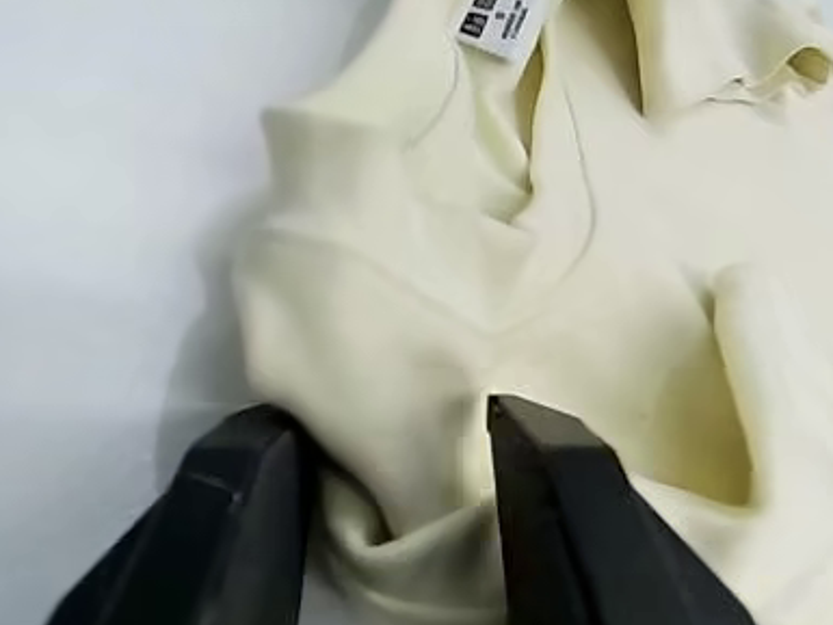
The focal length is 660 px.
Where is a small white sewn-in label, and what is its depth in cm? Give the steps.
Position in the image: (496, 20)
Endpoints: (467, 4), (537, 32)
Apparent span = √((537 - 467)² + (32 - 4)²) = 75 px
Actual span ≈ 1.8 cm
Depth = focal length × actual span / apparent span = 660 × 1.8 / 75 = 15.8 cm
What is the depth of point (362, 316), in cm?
9.3
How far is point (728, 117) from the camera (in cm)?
22.1
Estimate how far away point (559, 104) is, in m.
0.16
